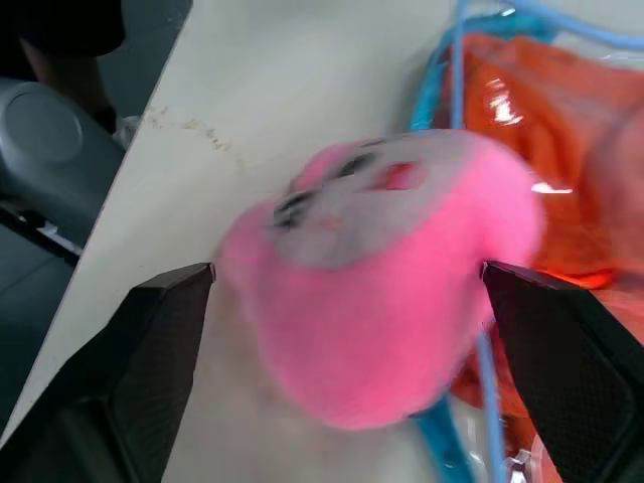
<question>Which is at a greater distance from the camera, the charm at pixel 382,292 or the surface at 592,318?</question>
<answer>charm at pixel 382,292</answer>
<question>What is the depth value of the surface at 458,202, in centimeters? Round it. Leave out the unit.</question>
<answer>10</answer>
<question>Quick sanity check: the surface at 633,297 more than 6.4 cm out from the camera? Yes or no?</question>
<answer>Yes.</answer>
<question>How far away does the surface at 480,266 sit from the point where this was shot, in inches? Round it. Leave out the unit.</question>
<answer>4</answer>
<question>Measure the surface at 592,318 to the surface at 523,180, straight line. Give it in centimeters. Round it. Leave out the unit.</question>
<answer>5</answer>
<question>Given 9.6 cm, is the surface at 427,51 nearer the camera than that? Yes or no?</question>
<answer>No.</answer>
